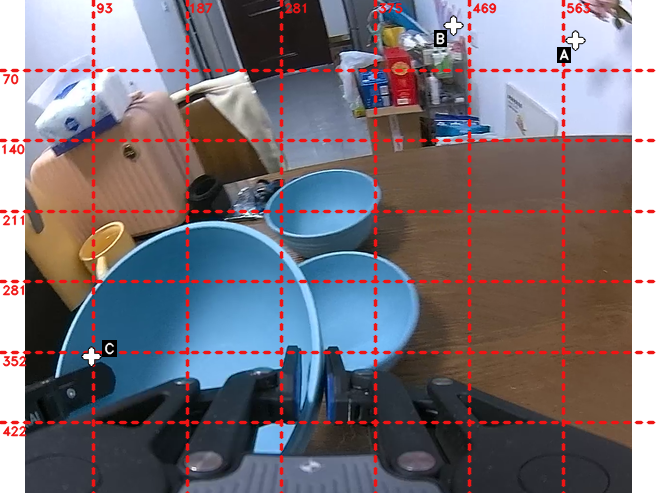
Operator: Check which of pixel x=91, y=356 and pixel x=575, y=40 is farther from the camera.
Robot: Pixel x=575, y=40.
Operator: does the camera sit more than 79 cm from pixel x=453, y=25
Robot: Yes.
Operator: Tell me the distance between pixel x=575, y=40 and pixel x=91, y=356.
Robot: 124.7 cm.
